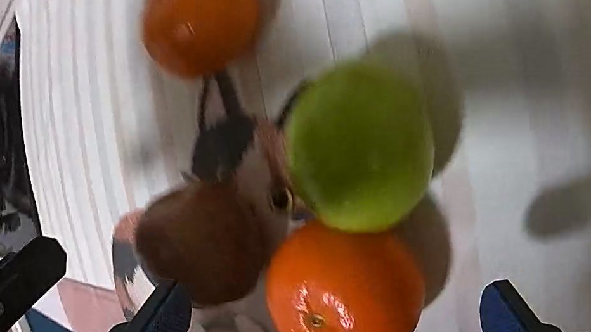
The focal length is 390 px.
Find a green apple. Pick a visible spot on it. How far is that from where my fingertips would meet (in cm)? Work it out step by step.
Where the fingertips would meet: pixel (339, 284), depth ~ 12.9 cm
Green apple: pixel (359, 146), depth ~ 12.2 cm
Forward = object depth - fingertip depth = 12.2 - 12.9 = -0.7 cm
Right of the fingertips ~ 0.6 cm
Down from the fingertips ~ -4.6 cm
Distance = sqrt(forward**2 + right**2 + down**2) = sqrt((-0.7)**2 + 0.6**2 + (-4.6)**2) = 4.7 cm
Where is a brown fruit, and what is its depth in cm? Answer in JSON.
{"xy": [209, 243], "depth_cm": 16.9}
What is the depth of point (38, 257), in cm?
11.7
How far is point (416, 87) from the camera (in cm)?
15.6
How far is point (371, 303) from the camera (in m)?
0.13
